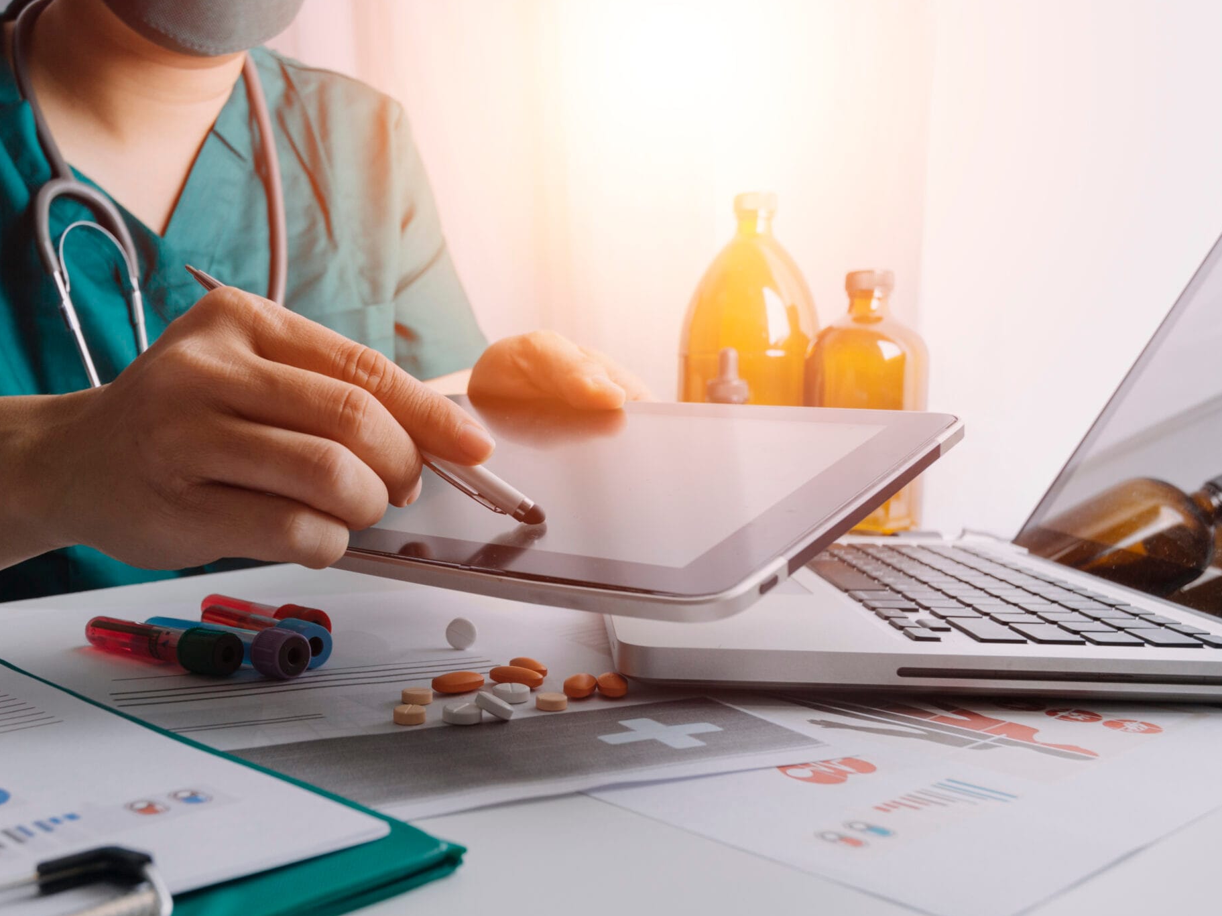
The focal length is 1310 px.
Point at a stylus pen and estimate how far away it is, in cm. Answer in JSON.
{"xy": [451, 471], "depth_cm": 37.0}
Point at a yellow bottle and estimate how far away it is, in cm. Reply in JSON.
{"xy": [869, 375], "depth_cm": 68.0}
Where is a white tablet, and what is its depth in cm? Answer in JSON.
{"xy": [657, 505], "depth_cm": 37.1}
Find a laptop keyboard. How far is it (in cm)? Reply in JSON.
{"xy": [993, 602], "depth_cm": 42.2}
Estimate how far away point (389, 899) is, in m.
0.259
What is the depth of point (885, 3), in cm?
85.9
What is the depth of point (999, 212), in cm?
82.5
